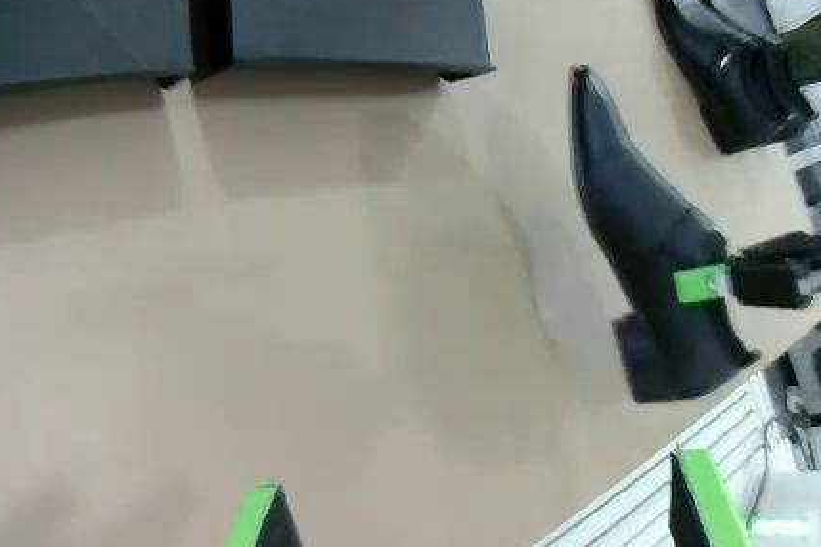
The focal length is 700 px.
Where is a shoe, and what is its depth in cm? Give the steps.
Pixel: (680, 349)
Edge pixels: (598, 243), (703, 215)
Size in the image = √((703 - 598)² + (243 - 215)²) = 109 px
Actual size ≈ 8.2 cm
Depth = focal length · actual size / size in the image = 700 · 8.2 / 109 = 52.7 cm
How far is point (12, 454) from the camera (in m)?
0.300
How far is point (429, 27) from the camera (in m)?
0.474
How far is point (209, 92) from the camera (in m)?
0.426
